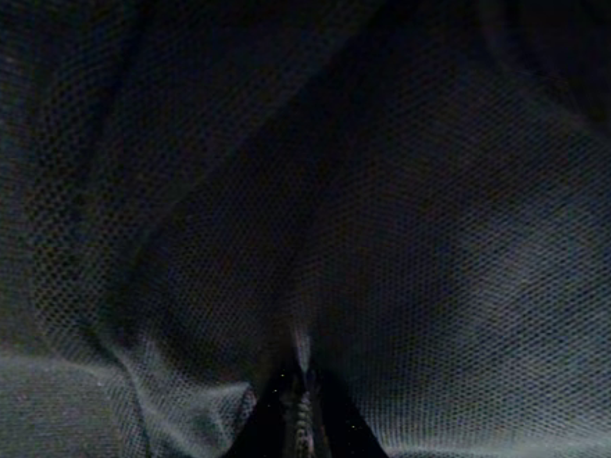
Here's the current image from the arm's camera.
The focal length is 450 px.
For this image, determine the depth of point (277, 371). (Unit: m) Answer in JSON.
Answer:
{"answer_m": 0.088}
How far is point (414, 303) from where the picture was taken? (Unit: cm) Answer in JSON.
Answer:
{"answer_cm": 8.6}
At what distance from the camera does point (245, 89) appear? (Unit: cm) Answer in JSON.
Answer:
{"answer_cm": 7.2}
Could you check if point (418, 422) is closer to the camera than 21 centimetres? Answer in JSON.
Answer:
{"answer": true}
